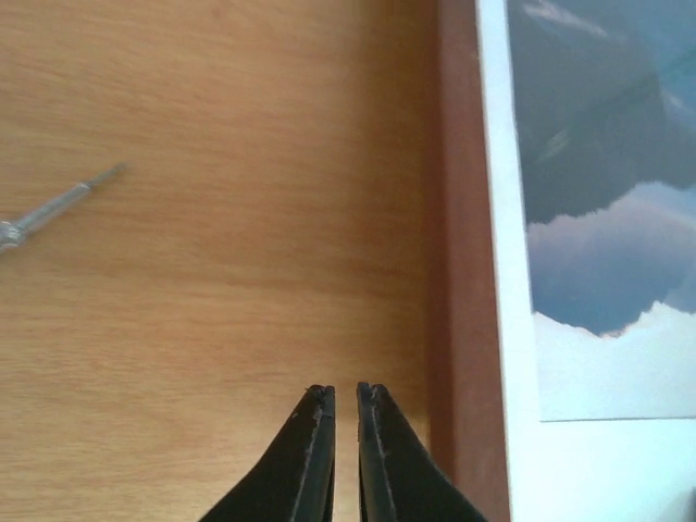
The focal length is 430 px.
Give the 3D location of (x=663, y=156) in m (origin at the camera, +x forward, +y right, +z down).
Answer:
(0.295, 0.223, -0.071)

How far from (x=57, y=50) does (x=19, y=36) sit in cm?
1.8

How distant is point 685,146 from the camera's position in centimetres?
30.1

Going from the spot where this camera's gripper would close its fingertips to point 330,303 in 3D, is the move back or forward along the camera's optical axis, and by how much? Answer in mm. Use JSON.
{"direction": "forward", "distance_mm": 142}

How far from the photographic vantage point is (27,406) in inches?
7.74

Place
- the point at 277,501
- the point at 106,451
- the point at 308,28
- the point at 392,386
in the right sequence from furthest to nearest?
the point at 308,28
the point at 392,386
the point at 106,451
the point at 277,501

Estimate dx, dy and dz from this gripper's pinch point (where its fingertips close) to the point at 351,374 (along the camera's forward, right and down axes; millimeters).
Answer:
(138, 3, 30)

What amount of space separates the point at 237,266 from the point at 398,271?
9.1 cm

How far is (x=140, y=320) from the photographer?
0.213 m

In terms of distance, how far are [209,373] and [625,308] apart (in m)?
0.255

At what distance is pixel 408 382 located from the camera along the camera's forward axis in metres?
0.240

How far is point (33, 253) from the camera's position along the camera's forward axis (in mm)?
207

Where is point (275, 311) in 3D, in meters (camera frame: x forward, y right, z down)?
(0.230, -0.037, 0.029)

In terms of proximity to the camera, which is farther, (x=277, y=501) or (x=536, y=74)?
(x=536, y=74)

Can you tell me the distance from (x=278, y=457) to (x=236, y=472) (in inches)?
6.90

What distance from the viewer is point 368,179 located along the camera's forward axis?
25.4 centimetres

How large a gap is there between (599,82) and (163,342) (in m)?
0.320

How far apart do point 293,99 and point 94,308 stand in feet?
0.514

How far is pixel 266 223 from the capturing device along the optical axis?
0.773 feet

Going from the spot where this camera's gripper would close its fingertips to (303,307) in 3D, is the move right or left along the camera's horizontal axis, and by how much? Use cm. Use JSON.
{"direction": "left", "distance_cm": 2.3}

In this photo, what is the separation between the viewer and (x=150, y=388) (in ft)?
0.688

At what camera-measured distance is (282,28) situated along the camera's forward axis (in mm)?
256

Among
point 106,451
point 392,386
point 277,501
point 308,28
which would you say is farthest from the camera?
point 308,28

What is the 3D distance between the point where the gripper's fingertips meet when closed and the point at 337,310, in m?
0.142

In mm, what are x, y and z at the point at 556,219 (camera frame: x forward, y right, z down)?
(263, 132, -24)

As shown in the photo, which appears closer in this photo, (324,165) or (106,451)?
(106,451)
